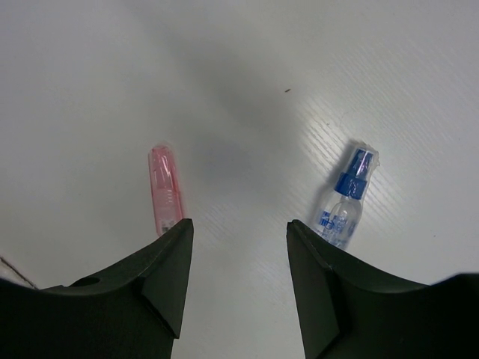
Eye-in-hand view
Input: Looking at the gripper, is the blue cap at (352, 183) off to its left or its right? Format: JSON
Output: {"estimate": "right"}
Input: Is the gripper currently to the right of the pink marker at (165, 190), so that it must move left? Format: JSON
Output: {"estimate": true}
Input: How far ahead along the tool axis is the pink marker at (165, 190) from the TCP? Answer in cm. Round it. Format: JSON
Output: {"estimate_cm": 9}
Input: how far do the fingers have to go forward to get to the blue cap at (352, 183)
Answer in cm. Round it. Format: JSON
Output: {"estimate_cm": 7}
